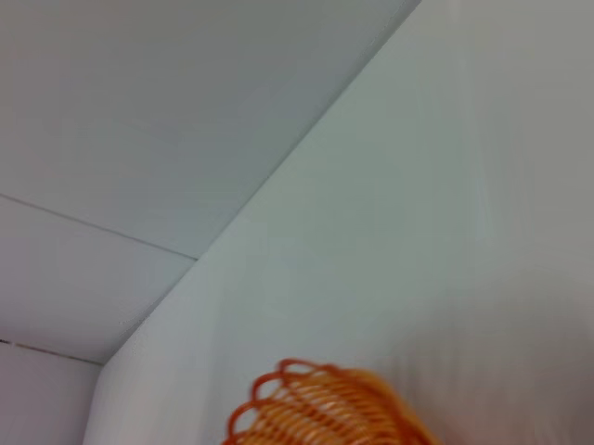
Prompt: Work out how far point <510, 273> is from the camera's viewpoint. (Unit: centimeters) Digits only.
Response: 22.2

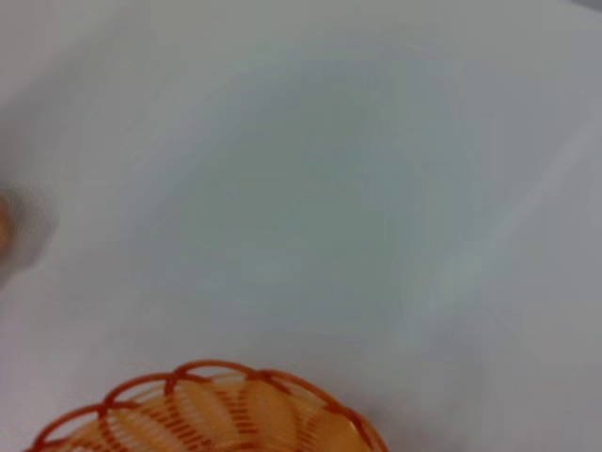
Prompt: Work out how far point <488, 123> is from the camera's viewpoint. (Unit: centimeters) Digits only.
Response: 31.1

